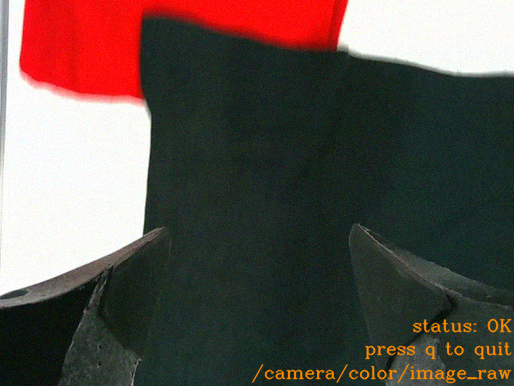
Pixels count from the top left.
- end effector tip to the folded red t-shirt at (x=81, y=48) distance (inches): 9.4
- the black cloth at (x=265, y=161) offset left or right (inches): 0.2 to the right
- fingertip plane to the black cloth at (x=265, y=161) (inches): 5.1
